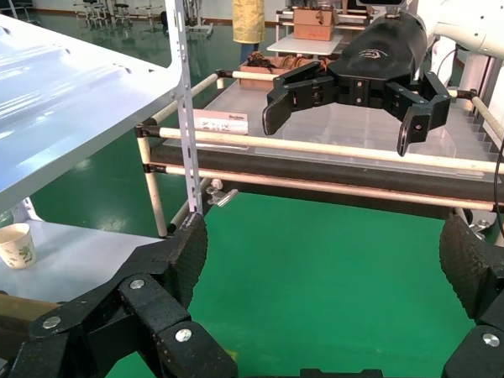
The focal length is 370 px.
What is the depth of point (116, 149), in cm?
271.2
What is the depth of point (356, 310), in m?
0.60
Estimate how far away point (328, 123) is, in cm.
122.9
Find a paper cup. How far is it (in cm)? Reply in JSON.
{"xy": [12, 238], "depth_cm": 78.0}
